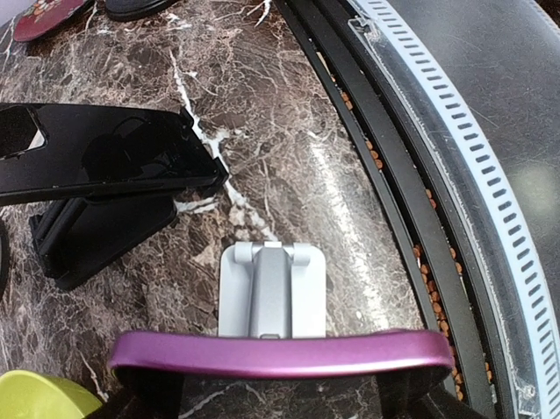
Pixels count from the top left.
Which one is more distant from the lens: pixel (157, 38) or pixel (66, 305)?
Pixel (157, 38)

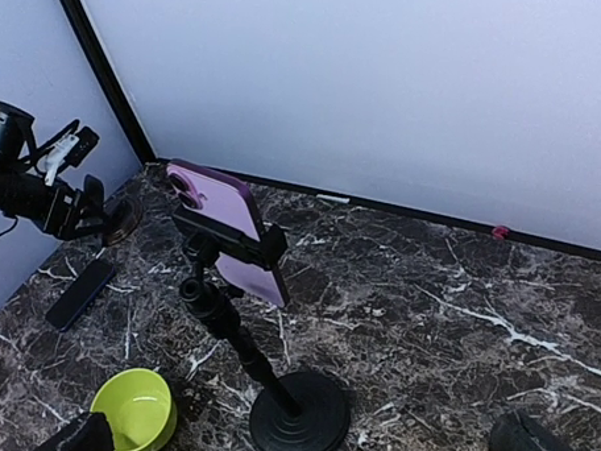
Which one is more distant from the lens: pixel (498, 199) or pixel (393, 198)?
Pixel (393, 198)

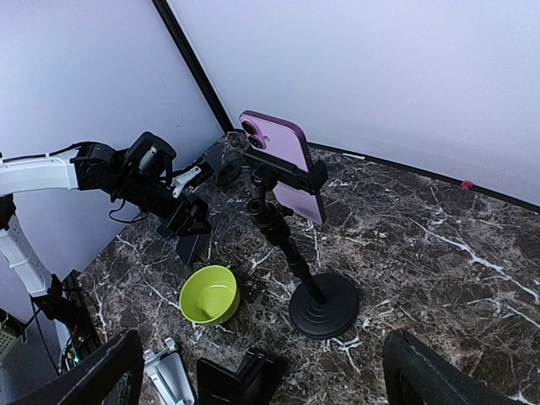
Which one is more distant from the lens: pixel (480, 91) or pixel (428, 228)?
Pixel (428, 228)

